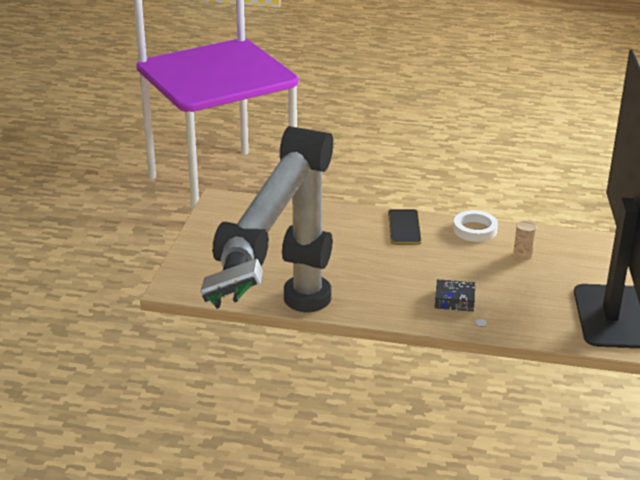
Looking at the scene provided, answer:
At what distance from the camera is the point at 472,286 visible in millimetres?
2485

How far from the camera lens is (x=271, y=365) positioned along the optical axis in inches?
128.12

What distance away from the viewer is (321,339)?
11.018ft

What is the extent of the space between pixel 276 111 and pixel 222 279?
2.624 meters

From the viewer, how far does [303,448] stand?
296.6 cm

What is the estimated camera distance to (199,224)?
2.752 meters

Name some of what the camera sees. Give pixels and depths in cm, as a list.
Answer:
- cylinder [524,240]: 259.7 cm

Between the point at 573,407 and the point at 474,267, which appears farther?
the point at 573,407

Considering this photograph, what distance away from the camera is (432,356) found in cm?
329.3

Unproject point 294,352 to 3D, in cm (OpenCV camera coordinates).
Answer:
(-7.4, 32.7, 330.5)

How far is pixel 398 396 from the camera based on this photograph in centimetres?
314.3

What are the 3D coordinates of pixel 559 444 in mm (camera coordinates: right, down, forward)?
(628, 536, 2984)

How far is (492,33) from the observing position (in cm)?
535.1

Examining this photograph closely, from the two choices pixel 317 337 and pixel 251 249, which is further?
pixel 317 337

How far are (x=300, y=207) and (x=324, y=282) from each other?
8.93 inches

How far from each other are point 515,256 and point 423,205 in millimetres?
1393

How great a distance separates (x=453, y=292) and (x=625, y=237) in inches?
15.17

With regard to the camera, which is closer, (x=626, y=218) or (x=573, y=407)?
(x=626, y=218)
